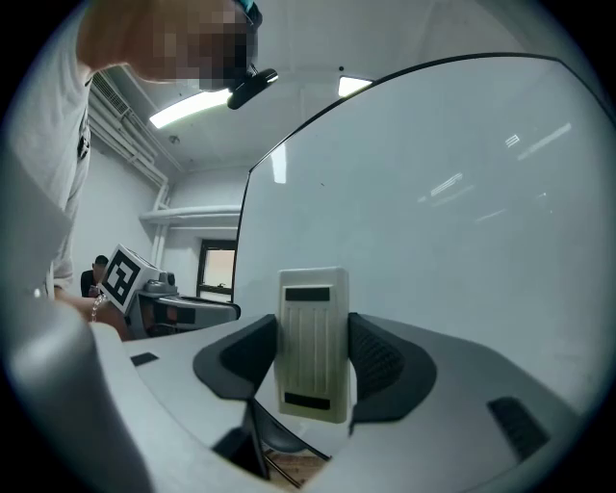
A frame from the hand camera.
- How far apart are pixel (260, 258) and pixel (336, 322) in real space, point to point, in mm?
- Looks like 354 millimetres.
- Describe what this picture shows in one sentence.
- A gripper with dark fingers holds a pale, ribbed rectangular object in front of a large whiteboard, while a person in a white shirt stands on the left.
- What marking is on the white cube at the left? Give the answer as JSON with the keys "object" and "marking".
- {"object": "white cube", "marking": "black and white square marker pattern"}
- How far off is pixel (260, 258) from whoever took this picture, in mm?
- Approximately 400 millimetres.
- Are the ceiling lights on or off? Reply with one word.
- On
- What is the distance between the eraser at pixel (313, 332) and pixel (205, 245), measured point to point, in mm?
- ~3086 millimetres
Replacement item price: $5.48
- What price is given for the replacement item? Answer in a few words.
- $5.48
